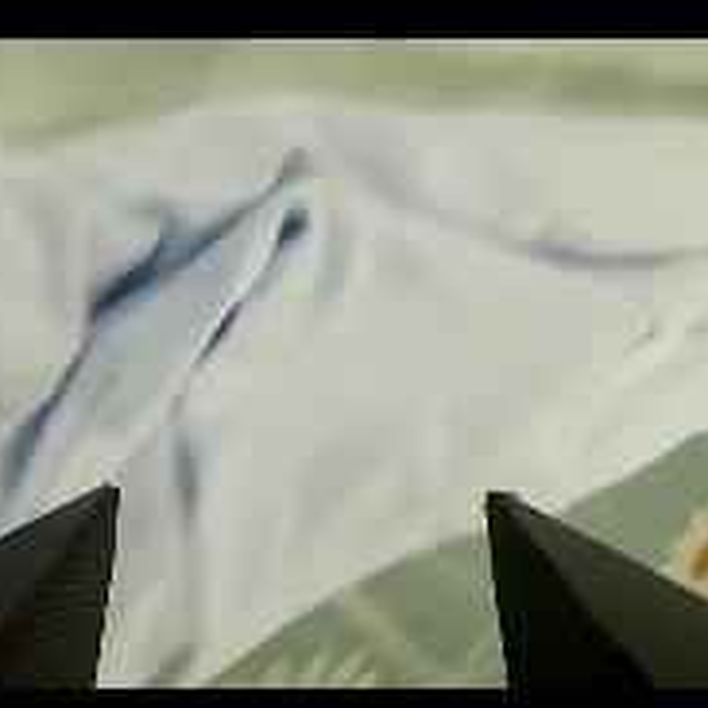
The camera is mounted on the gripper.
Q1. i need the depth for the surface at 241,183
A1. 23.0 cm

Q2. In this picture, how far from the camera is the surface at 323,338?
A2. 27.0 cm

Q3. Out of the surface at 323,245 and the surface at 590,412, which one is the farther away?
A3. the surface at 590,412

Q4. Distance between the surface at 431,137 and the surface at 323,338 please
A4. 6.4 cm

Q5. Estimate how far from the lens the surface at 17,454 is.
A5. 22.7 cm

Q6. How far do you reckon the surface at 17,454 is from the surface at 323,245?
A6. 9.7 cm

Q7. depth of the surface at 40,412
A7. 22.5 cm

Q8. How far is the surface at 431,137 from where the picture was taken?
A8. 26.1 cm

